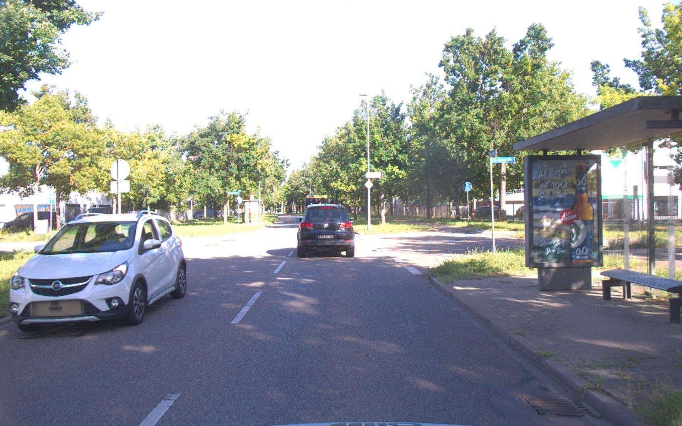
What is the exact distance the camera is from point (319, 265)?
1570 centimetres

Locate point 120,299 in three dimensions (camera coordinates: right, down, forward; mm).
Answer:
(-3139, 1189, 7965)

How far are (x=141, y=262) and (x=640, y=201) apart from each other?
8258mm

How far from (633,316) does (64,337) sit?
7537 millimetres

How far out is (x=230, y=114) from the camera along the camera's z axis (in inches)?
1894

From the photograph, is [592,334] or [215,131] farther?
[215,131]

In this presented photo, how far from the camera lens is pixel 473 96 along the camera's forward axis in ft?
125

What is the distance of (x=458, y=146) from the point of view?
3840cm

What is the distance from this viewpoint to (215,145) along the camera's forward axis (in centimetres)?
4925

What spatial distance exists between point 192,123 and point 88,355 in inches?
1813

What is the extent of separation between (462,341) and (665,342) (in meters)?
2.21

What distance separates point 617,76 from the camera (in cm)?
2075

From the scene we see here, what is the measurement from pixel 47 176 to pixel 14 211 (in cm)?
2272

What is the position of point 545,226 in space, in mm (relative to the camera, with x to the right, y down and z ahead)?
(3448, 276, 9960)

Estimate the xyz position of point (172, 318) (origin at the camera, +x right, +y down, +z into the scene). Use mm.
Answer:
(-2573, 1541, 8497)

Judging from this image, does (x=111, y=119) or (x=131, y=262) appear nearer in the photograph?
(x=131, y=262)

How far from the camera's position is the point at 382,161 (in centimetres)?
4402

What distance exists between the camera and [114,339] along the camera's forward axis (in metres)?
7.26

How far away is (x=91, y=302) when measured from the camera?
794 centimetres

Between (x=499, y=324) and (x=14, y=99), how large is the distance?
10998 mm

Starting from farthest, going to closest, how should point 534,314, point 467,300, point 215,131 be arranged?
point 215,131 → point 467,300 → point 534,314

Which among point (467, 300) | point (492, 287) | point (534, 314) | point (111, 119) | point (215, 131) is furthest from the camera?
point (111, 119)
